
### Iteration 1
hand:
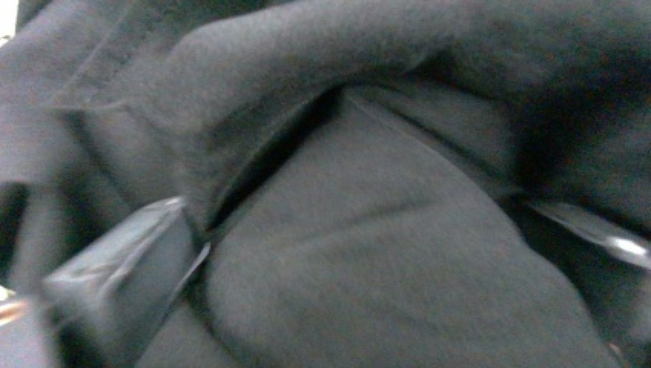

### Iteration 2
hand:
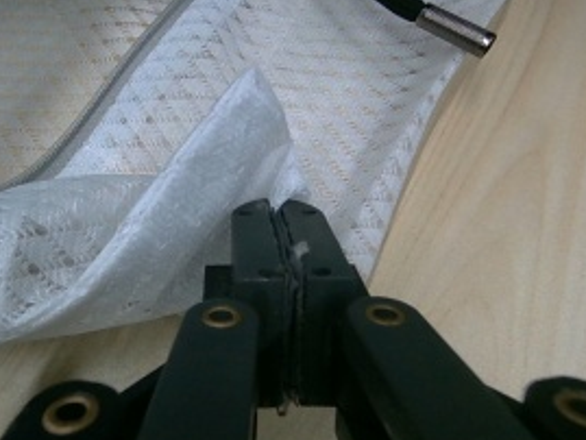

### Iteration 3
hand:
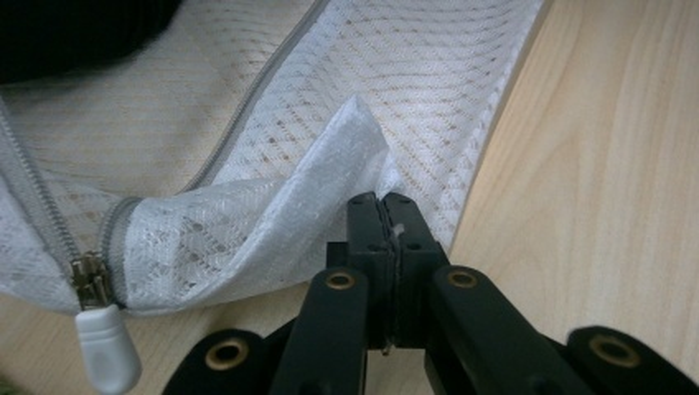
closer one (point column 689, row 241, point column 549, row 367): Point column 549, row 367.
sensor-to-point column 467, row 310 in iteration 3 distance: 6.2 centimetres.
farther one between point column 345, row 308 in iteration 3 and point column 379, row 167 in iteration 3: Point column 379, row 167 in iteration 3.
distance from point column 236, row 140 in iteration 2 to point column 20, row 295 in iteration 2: 5.0 centimetres.
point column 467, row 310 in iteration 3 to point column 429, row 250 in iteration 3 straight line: 1.7 centimetres.
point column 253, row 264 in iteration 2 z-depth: 7.9 centimetres.
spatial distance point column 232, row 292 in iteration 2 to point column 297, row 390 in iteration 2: 1.9 centimetres.
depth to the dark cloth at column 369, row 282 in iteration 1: 7.2 centimetres.
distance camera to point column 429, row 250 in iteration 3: 7.7 centimetres.
